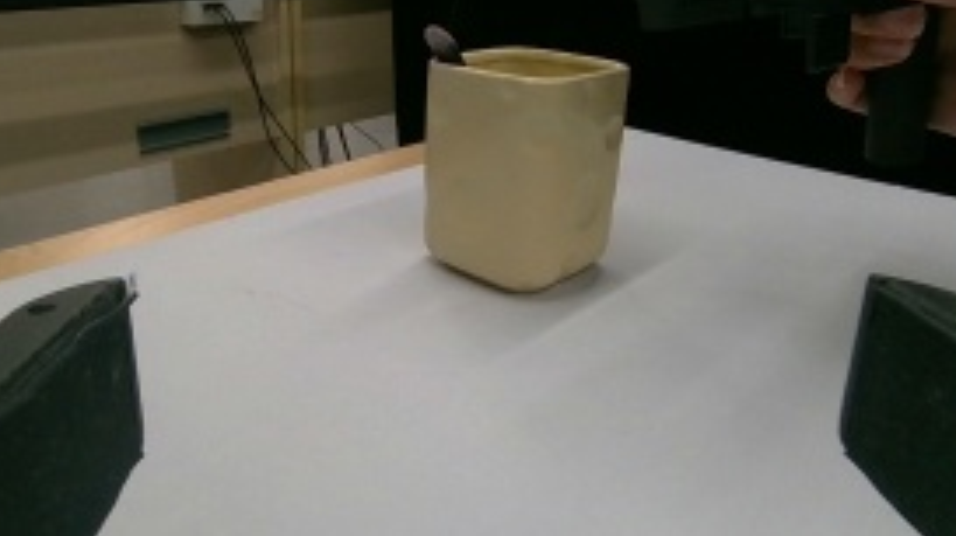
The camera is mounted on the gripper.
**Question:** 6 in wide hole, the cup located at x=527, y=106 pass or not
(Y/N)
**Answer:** Y.

